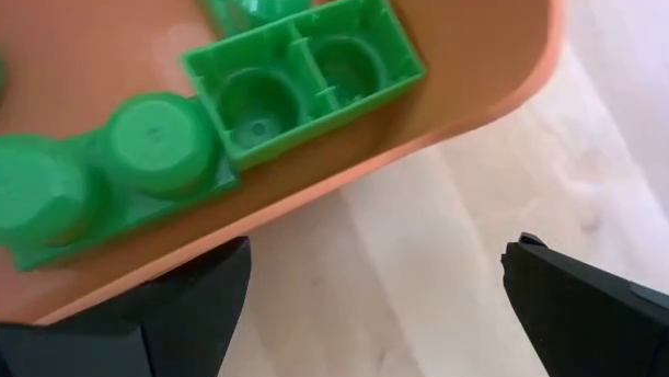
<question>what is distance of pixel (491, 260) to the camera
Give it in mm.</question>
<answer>approx. 142 mm</answer>
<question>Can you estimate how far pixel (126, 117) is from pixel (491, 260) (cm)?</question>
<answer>approx. 13.5 cm</answer>
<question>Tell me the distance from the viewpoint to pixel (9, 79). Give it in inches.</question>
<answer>approx. 4.7 in</answer>
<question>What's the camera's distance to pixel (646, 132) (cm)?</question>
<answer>approx. 17.2 cm</answer>
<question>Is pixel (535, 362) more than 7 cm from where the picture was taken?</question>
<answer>yes</answer>
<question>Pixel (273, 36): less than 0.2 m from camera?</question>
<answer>yes</answer>
